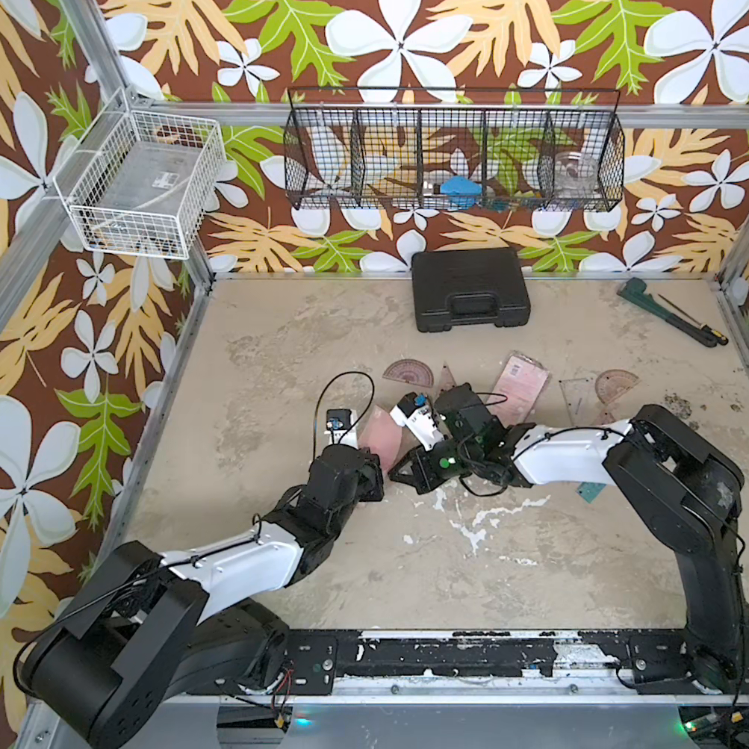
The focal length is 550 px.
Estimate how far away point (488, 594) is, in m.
0.821
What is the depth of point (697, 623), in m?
0.635
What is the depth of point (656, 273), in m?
1.281
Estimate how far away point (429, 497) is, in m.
0.913
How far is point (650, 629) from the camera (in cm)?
79.0
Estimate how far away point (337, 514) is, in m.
0.704
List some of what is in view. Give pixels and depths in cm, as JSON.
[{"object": "black plastic tool case", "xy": [450, 286], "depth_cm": 117.1}, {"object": "green pipe wrench", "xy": [633, 289], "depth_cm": 119.5}]
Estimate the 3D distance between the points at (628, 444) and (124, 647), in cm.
48.2
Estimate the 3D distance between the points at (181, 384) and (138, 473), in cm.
17.4
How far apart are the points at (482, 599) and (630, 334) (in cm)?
60.6
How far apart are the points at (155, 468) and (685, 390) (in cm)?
98.4
